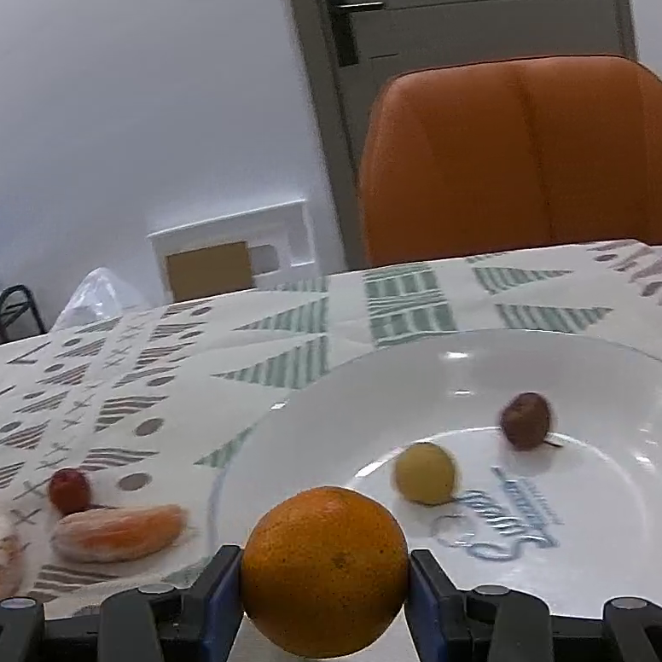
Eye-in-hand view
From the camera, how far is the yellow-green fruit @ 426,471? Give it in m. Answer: 0.254
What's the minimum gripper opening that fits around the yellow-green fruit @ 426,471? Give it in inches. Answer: 1.0
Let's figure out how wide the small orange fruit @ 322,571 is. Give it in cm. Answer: 3.3
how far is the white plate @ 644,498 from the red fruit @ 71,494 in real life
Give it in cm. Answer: 27.1
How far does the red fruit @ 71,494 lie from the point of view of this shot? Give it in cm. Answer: 30.9
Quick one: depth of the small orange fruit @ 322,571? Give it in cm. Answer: 11.7
